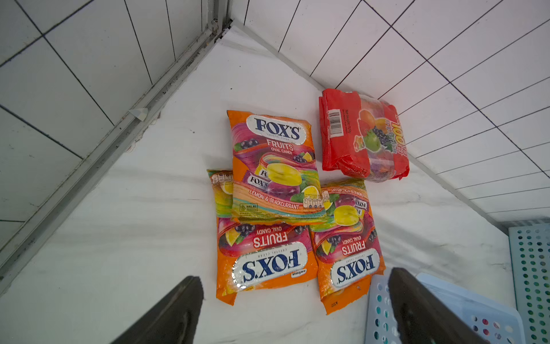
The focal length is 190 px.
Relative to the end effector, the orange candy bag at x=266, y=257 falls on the left.
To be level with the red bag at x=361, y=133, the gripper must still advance 248 millimeters.
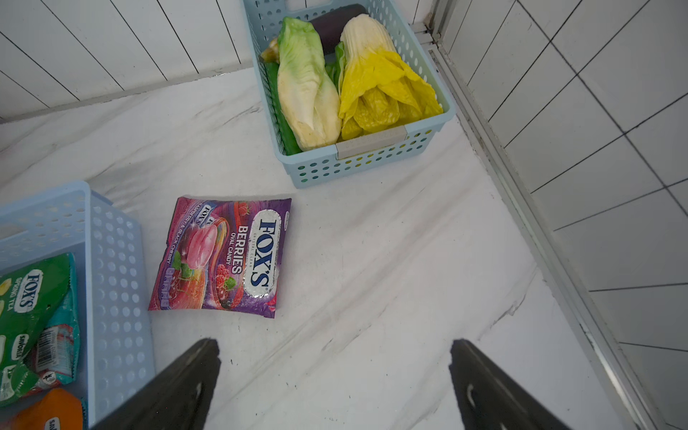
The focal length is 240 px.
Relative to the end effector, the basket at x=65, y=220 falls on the left.
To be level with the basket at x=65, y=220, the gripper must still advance 180 millimeters.
